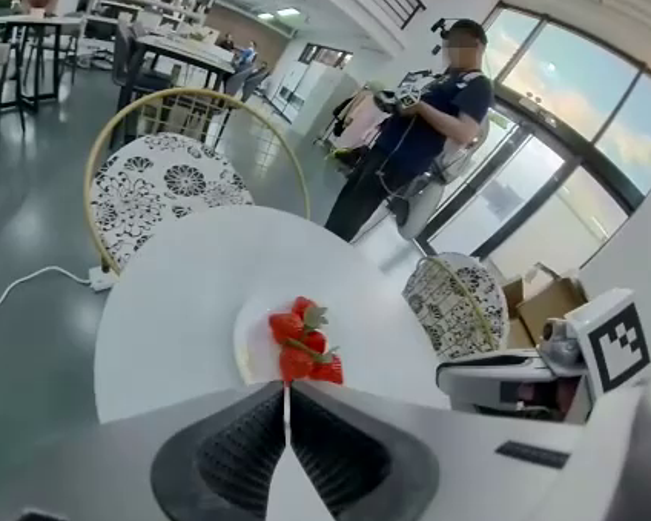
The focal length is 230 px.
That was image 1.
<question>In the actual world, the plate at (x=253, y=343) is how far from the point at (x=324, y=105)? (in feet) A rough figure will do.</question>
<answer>16 ft.</answer>
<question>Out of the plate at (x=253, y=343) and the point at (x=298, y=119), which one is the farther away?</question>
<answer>The point at (x=298, y=119).</answer>
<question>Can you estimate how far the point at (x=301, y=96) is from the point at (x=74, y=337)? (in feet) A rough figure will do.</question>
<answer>19 ft.</answer>
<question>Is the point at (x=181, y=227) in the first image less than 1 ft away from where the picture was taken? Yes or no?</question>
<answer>Yes.</answer>
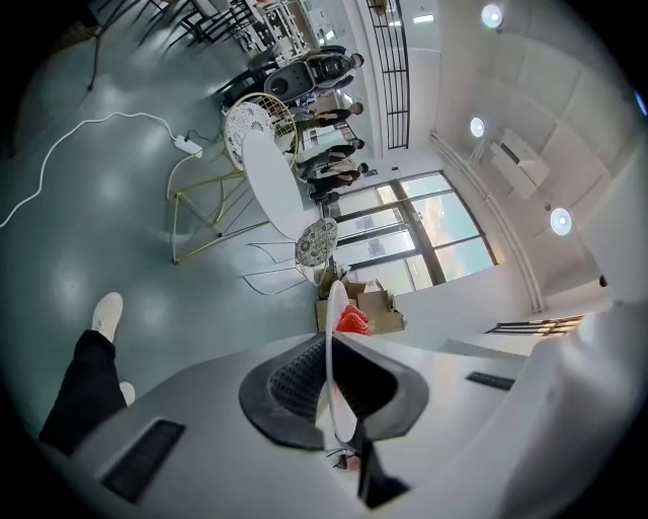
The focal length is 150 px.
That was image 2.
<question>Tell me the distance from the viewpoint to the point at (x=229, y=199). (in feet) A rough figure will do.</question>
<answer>4 ft.</answer>
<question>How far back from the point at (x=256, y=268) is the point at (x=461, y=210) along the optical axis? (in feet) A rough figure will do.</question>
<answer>7 ft.</answer>
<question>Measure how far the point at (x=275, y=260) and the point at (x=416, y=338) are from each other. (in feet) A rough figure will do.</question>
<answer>10 ft.</answer>
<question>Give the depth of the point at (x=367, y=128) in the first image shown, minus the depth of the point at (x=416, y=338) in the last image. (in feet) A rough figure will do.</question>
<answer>3 ft.</answer>
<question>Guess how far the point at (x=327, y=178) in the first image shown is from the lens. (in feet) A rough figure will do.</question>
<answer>11 ft.</answer>
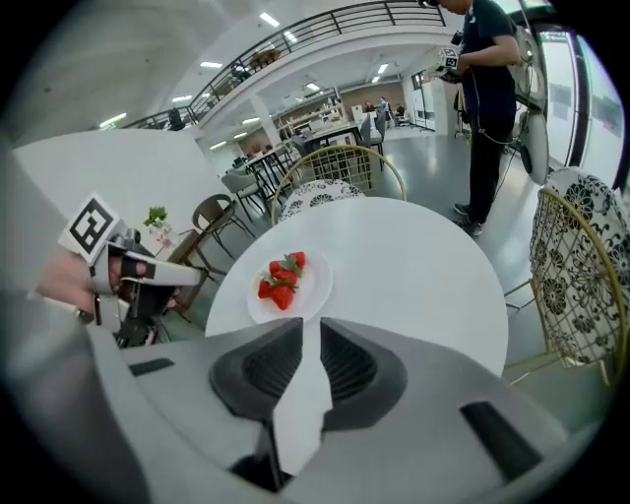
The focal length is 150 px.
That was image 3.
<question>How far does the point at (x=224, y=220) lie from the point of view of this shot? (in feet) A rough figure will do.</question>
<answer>6 ft.</answer>
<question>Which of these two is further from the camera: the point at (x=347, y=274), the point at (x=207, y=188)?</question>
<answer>The point at (x=207, y=188).</answer>
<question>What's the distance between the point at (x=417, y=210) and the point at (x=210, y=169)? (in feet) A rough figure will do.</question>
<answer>13 ft.</answer>
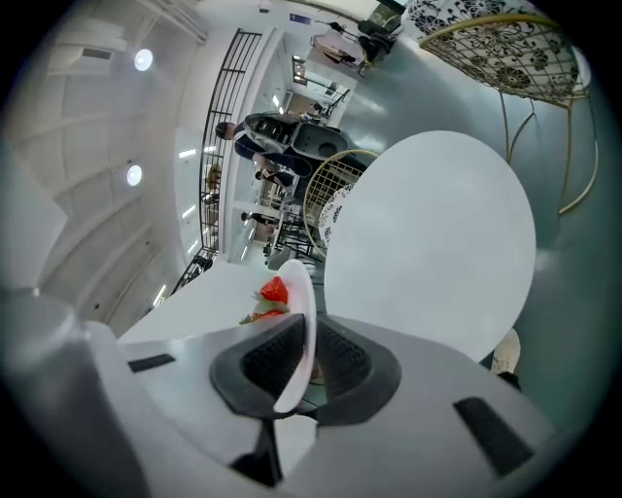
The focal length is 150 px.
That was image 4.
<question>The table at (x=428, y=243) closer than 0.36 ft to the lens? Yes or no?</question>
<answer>No.</answer>
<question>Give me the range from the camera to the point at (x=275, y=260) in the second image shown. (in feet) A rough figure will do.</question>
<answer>5 ft.</answer>
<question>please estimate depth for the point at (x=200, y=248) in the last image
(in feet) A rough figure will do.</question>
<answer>17 ft.</answer>
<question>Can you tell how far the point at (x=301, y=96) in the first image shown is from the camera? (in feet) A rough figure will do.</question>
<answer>15 ft.</answer>
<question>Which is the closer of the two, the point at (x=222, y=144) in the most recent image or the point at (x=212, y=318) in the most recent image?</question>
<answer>The point at (x=212, y=318) in the most recent image.</answer>
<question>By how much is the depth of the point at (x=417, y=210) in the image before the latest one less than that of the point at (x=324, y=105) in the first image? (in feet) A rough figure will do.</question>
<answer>12 ft.</answer>
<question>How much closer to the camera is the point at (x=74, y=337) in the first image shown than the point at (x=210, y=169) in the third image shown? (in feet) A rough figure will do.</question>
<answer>7 ft.</answer>
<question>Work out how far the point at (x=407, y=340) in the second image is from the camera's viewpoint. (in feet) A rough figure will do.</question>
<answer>9 ft.</answer>
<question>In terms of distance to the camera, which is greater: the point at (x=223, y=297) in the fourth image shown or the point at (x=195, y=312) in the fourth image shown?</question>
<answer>The point at (x=223, y=297) in the fourth image shown.</answer>
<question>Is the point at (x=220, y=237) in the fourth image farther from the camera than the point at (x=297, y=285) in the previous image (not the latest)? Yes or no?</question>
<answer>Yes.</answer>
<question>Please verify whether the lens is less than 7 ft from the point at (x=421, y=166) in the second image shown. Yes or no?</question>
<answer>No.</answer>
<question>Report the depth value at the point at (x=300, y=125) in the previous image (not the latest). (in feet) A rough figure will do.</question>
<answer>11 ft.</answer>
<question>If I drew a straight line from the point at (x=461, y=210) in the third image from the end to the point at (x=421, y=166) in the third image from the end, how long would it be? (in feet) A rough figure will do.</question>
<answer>6 ft.</answer>
